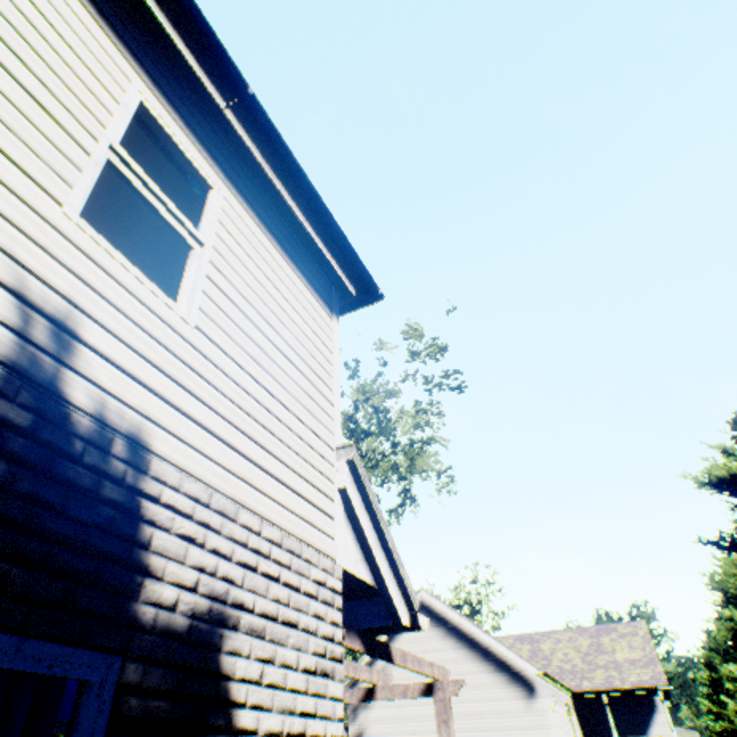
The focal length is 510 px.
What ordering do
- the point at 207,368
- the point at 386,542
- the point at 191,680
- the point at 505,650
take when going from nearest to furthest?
1. the point at 191,680
2. the point at 207,368
3. the point at 386,542
4. the point at 505,650

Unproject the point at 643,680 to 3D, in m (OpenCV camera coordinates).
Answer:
(16.06, 18.45, 31.63)

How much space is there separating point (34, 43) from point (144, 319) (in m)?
1.66

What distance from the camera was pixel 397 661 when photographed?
5.30 meters

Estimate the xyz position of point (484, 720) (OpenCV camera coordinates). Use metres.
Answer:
(5.40, 16.88, 25.11)

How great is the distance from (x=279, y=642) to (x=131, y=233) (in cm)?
431

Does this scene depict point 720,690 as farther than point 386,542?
Yes

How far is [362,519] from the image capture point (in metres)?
4.62

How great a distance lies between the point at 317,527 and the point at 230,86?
148 inches

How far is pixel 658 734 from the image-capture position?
31906mm

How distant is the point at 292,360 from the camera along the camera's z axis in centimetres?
452

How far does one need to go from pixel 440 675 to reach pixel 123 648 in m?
5.18

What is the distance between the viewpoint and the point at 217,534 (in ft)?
9.62

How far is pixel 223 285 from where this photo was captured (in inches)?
151

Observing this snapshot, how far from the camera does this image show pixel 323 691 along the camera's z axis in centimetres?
345

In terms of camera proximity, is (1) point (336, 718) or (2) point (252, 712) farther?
(1) point (336, 718)

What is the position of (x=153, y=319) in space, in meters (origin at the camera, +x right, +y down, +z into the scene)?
(-1.31, -0.30, 2.97)

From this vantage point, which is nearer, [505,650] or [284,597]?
[284,597]

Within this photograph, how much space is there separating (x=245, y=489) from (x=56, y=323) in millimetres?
1569

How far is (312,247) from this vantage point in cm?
565

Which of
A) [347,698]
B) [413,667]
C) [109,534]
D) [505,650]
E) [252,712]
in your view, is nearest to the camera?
[109,534]

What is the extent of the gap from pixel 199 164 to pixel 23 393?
104 inches

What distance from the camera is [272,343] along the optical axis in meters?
4.29
